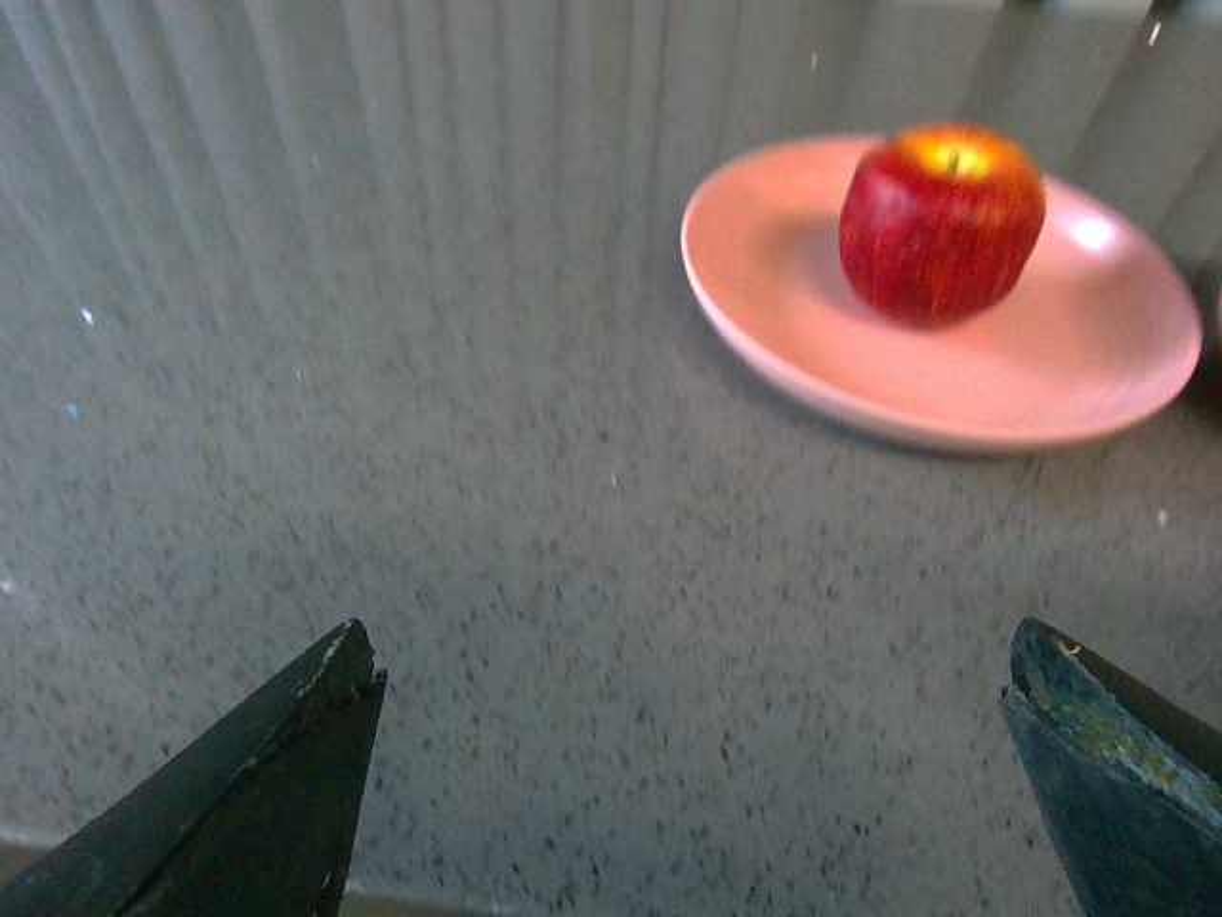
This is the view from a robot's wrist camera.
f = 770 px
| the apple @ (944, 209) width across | 68 mm. |
